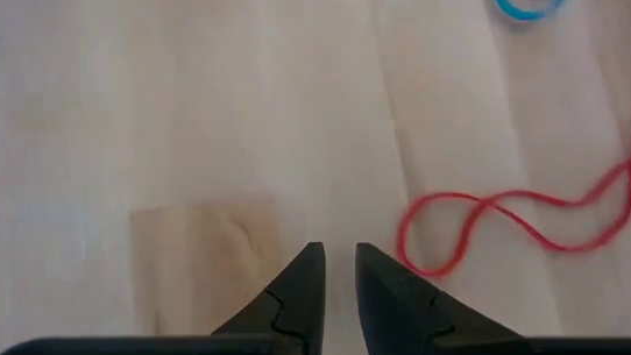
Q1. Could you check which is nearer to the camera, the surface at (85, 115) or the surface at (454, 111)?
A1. The surface at (85, 115)

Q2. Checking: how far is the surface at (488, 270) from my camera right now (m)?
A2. Approximately 0.126 meters

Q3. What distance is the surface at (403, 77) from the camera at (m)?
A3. Approximately 0.132 meters

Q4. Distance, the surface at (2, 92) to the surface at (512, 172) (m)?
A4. Approximately 0.163 meters

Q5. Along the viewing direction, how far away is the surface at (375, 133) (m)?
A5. Approximately 0.126 meters

